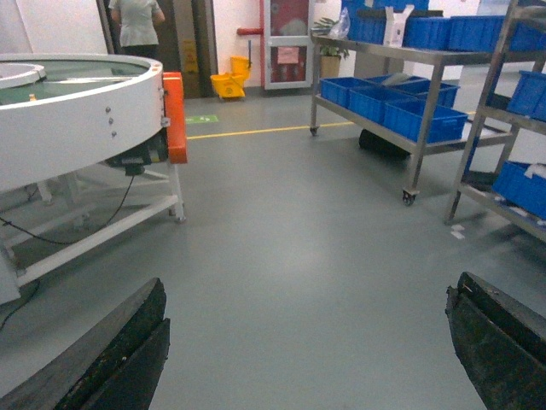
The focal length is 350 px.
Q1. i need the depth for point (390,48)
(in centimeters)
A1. 214cm, roughly.

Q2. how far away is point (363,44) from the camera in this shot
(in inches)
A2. I'd estimate 95in.

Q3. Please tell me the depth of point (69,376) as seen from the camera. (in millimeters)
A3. Roughly 65mm.

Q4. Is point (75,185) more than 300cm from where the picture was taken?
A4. Nope

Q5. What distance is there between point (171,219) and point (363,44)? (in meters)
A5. I'd say 1.77m.

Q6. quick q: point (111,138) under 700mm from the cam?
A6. Nope

